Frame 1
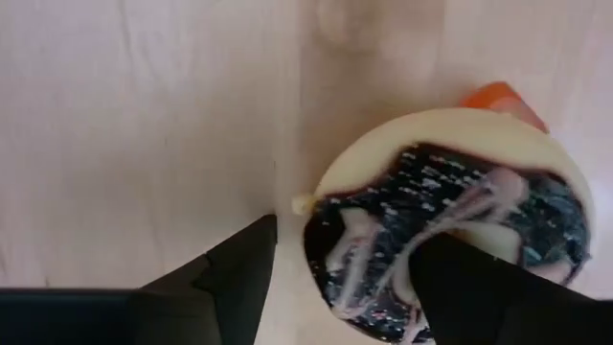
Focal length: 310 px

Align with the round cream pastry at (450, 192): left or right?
right
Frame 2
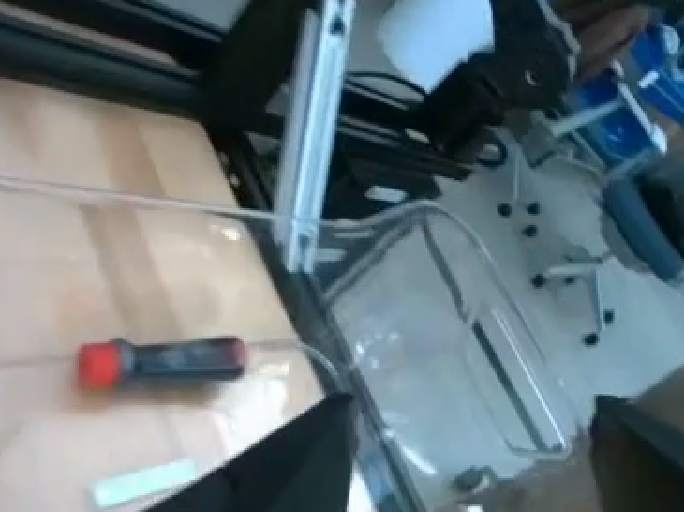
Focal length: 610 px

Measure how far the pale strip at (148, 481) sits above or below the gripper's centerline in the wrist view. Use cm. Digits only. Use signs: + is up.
-8.4
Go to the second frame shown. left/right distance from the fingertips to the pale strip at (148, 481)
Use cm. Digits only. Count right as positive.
-11.2
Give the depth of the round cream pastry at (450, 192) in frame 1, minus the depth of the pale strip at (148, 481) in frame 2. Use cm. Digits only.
-15.0
